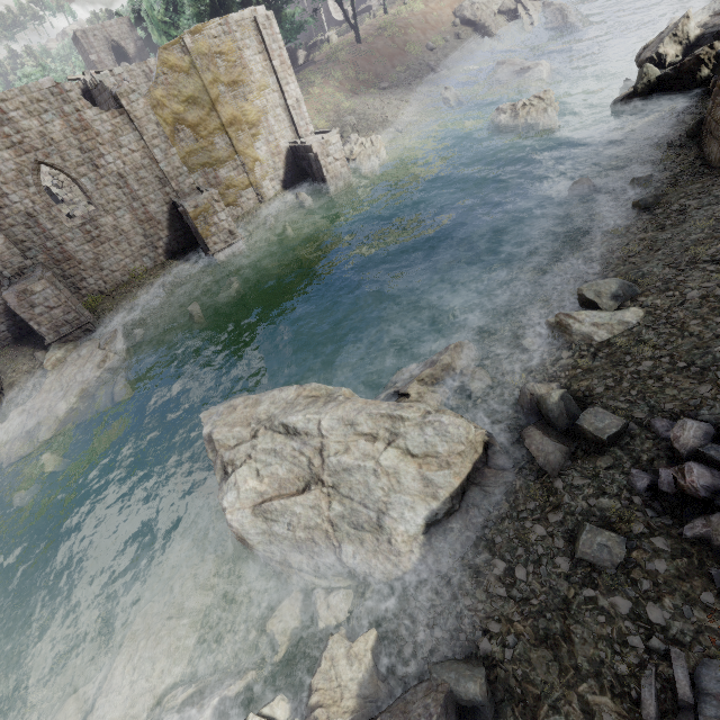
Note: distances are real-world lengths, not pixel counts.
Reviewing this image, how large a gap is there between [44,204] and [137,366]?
10.3 m

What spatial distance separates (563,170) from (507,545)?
61.0 feet

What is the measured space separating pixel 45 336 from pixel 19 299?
2152mm

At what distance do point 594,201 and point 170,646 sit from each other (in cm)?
2060

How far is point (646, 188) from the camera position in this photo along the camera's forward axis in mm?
13516

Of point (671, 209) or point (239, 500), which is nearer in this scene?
point (239, 500)

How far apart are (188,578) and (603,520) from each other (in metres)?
10.6

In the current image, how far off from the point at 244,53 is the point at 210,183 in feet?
26.0

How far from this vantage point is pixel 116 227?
70.5ft

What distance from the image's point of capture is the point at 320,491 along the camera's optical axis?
326 inches

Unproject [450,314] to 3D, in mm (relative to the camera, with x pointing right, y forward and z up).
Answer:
(3593, 14281, 1807)

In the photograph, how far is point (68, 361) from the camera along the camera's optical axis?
60.0 feet

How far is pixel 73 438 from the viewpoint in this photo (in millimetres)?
15984

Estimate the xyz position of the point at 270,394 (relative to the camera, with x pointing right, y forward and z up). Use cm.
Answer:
(-245, 985, -94)

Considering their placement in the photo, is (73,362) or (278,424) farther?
(73,362)

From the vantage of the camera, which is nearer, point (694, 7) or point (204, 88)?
point (204, 88)

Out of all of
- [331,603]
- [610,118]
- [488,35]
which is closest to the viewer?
[331,603]

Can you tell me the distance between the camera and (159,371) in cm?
1758

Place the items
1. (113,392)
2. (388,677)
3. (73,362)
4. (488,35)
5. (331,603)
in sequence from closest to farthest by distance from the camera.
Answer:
(388,677) → (331,603) → (113,392) → (73,362) → (488,35)

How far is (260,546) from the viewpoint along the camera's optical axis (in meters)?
8.77

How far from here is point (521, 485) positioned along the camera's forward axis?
7727 millimetres

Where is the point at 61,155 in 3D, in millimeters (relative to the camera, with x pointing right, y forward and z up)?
(-15686, 18906, 10723)

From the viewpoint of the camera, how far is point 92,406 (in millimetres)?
16656
